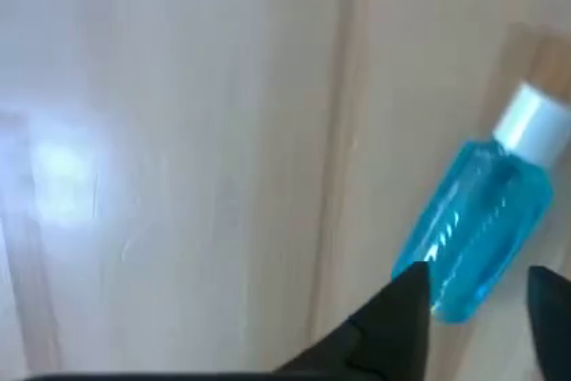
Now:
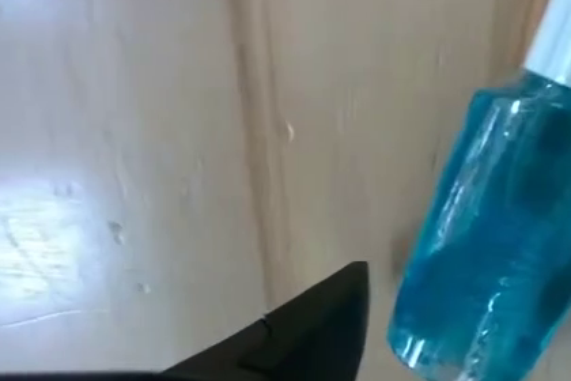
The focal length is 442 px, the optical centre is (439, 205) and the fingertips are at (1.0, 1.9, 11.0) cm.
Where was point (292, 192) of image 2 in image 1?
[349, 180]
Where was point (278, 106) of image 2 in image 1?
[351, 130]
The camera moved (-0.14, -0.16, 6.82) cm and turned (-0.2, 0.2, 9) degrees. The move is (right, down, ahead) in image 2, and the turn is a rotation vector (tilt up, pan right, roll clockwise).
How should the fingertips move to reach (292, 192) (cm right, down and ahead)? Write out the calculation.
Same point in image 1: (349, 180)
Lens distortion: small
Without the rotation = (349, 180) rotated by (0.2, -0.2, -9) degrees = (344, 193)
Parallax in x = 344 - 292 = 52 px
Pixels from centre = 344 - 439 = -95 px
Depth = (focal length × move right - pixels from centre × move ahead) / parallax = (442 × (-0.14) - (-95) × 6.82) / 52 = (-61.88 - (-647.9)) / 52 = 586.02 / 52 = 11.3 cm
Right of the camera = (x - centre x) × depth / focal length = (292 - 439) × 11.3 / 442 = -3.8 cm
Down from the camera = (y - centre y) × depth / focal length = (192 - 205) × 11.3 / 442 = -0.3 cm
Offset = (right, down, depth) - fingertips = (-3.8, -0.3, 11.3) - (1.0, 1.9, 11.0) = (-4.8, -2.2, 0.3) cm
Between the fingers? no
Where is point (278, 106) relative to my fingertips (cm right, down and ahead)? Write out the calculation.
Same point in image 1: (351, 130)
Lens distortion: small
Without the rotation = (351, 130) rotated by (0.2, -0.2, -9) degrees = (339, 143)
Parallax in x = 339 - 278 = 61 px
Pixels from centre = 339 - 439 = -100 px
Depth = (focal length × move right - pixels from centre × move ahead) / parallax = (442 × (-0.14) - (-100) × 6.82) / 61 = (-61.88 - (-682)) / 61 = 620.12 / 61 = 10.2 cm
Right of the camera = (x - centre x) × depth / focal length = (278 - 439) × 10.2 / 442 = -3.7 cm
Down from the camera = (y - centre y) × depth / focal length = (106 - 205) × 10.2 / 442 = -2.3 cm
Offset = (right, down, depth) - fingertips = (-3.7, -2.3, 10.2) - (1.0, 1.9, 11.0) = (-4.7, -4.2, -0.8) cm
Between the fingers? no
